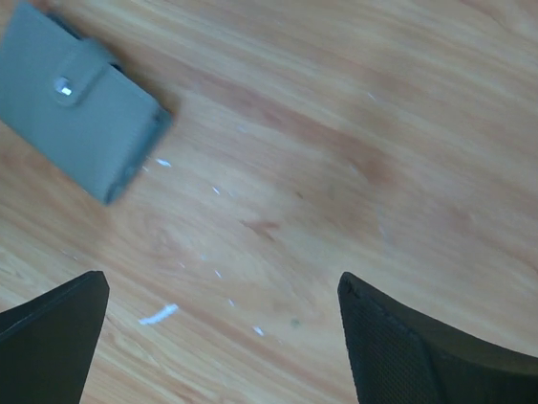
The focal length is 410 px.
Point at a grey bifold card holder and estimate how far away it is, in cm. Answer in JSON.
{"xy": [61, 95], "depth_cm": 23.9}
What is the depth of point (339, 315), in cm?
25.6
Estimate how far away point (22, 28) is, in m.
0.24
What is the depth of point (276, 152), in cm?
24.1
